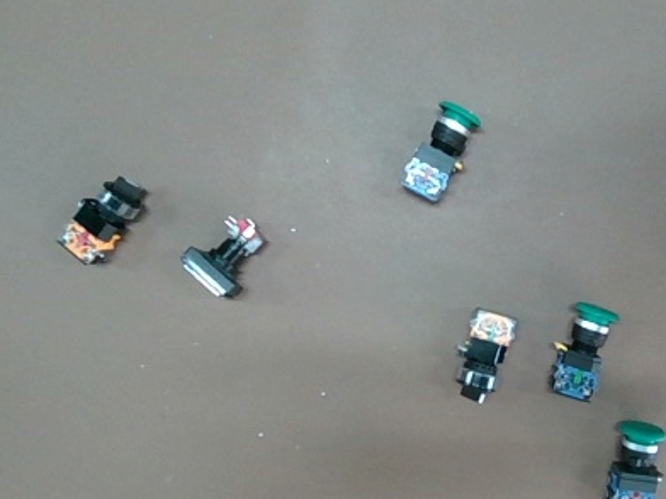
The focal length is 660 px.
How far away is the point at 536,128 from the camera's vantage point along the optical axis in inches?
21.62

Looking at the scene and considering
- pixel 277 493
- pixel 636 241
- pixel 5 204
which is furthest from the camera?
pixel 5 204

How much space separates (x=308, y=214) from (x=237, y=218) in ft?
0.205

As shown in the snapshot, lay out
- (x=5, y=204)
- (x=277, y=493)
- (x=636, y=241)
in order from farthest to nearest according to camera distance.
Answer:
1. (x=5, y=204)
2. (x=277, y=493)
3. (x=636, y=241)

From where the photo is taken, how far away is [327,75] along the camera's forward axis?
57.8 cm

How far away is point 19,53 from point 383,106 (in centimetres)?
32.1

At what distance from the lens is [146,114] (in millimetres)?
603

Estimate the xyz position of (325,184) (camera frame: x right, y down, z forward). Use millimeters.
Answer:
(-5, -56, 577)

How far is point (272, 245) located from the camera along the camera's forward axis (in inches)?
23.00

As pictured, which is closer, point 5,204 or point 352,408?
point 352,408

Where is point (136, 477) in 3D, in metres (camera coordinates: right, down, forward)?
(-0.176, 0.207, 0.603)

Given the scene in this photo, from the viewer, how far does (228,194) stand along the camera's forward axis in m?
0.591

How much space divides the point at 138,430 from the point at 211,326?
11.7cm

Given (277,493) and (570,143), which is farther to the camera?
(277,493)

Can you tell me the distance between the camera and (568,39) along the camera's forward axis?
1.790 feet

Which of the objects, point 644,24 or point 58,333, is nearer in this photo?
point 644,24

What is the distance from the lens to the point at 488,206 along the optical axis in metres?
0.555

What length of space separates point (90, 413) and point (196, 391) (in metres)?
0.100

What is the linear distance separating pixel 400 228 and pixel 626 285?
0.656 feet

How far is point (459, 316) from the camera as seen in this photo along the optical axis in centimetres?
55.8

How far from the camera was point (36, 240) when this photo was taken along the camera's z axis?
2.029 ft

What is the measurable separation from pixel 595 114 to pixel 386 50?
0.607 feet

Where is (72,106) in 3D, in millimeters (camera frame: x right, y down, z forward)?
(-224, -123, 614)
